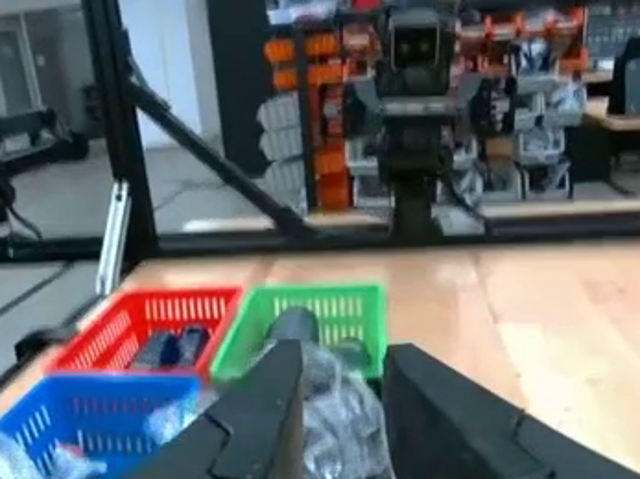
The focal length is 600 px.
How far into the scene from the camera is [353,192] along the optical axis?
2405 millimetres

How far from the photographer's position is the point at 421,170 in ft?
2.408

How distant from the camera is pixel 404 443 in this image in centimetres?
8.8

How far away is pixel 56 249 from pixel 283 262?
1.092ft

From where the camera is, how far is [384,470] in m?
0.289

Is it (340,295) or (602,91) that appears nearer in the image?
(340,295)

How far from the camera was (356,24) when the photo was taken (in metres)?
2.481

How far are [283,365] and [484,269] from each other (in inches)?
23.98

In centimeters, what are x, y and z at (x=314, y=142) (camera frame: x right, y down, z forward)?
(-2.9, -44.6, 278.5)

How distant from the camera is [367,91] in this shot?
0.593 m

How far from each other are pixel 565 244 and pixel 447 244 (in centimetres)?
13.8

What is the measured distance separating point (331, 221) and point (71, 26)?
4.223 meters

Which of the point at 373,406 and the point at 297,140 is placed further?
the point at 297,140

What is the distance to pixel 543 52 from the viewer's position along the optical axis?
6.915 feet

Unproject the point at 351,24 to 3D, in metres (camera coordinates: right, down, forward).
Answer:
(0.125, -0.881, 2.488)

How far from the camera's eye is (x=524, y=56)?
6.926ft

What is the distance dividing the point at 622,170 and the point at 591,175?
0.378 meters

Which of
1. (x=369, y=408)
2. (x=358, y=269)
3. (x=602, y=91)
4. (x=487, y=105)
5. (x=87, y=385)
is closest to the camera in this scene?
(x=369, y=408)

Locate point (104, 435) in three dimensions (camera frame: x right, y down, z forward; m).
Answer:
(-0.145, 0.132, 0.386)

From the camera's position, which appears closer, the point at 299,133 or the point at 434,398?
the point at 434,398

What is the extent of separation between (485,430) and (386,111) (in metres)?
0.535

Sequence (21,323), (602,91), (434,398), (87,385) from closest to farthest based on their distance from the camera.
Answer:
(434,398), (87,385), (602,91), (21,323)

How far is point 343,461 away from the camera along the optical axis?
0.927ft
